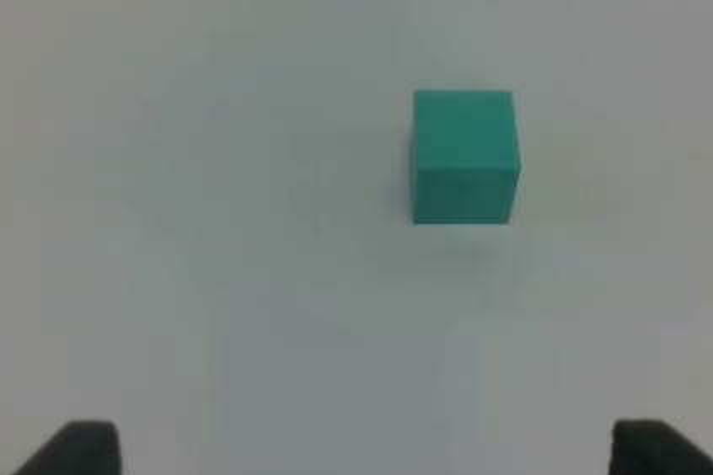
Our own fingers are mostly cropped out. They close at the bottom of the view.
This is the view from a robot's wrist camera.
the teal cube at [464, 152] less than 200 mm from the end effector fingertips No.
